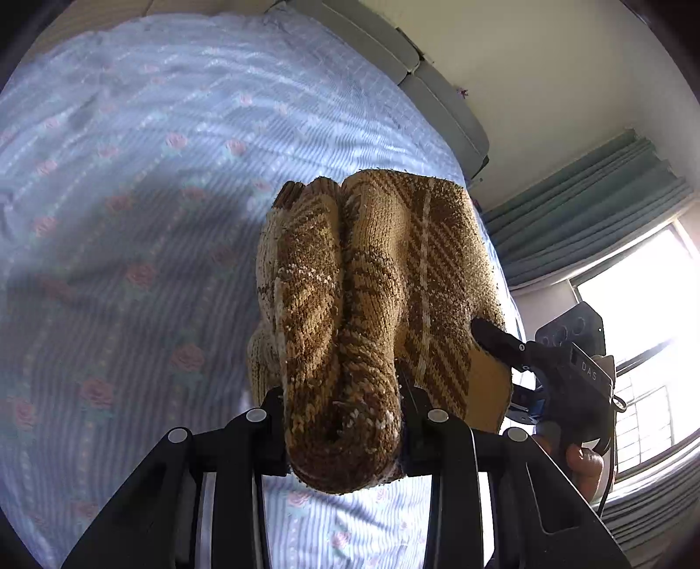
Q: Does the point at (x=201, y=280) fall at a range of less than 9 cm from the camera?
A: no
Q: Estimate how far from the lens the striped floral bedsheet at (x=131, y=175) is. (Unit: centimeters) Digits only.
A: 15.7
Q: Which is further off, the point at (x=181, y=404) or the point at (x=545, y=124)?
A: point at (x=545, y=124)
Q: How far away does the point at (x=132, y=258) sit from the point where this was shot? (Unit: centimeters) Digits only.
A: 14.4
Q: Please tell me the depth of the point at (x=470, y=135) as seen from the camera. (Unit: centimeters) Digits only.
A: 155.6
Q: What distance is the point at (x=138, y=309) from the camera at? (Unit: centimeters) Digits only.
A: 13.9
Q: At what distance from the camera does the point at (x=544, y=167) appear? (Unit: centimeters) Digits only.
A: 180.4
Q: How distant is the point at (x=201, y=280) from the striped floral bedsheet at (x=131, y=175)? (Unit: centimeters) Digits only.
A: 11.9
